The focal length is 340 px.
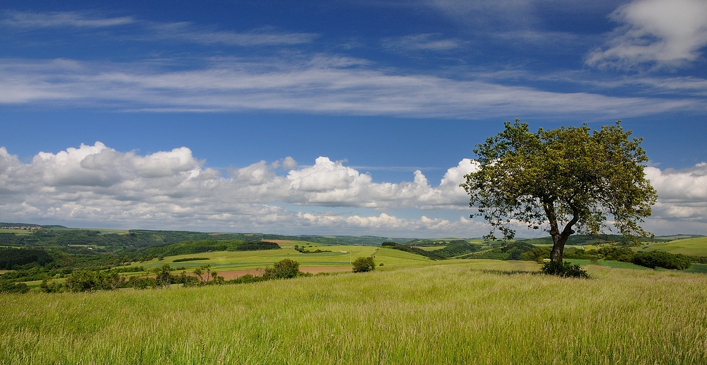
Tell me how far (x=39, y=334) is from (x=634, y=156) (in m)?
24.0

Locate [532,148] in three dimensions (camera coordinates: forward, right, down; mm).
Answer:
(20078, 10470, -1983)

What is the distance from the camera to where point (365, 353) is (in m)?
4.20

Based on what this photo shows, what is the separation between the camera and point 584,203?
17.4 metres

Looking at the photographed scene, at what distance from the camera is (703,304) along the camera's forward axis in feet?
24.3

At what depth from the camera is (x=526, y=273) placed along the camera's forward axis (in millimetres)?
18141

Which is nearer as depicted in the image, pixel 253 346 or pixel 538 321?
pixel 253 346

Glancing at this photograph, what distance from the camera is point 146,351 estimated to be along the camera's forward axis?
4203mm

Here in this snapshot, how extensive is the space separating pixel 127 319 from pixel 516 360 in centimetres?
766

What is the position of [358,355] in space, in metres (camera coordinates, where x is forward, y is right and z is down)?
(4.07, 0.06, 2.05)

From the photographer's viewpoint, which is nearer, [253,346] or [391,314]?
[253,346]

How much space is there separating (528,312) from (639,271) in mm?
27194

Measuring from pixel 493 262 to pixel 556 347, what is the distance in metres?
52.3

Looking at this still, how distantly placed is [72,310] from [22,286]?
8039 cm

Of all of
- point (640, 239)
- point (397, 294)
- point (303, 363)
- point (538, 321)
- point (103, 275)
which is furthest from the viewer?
point (103, 275)

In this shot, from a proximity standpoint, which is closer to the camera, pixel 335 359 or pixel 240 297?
pixel 335 359

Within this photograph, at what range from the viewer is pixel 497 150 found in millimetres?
20750

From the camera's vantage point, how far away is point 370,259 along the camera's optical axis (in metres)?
78.5

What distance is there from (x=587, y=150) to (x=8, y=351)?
2095 centimetres

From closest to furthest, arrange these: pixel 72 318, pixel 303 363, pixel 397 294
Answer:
1. pixel 303 363
2. pixel 72 318
3. pixel 397 294

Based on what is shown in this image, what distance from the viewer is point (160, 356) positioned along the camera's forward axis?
4078mm

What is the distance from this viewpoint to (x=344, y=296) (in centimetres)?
982

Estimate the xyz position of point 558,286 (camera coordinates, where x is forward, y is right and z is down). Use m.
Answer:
(10.70, 6.40, 3.26)
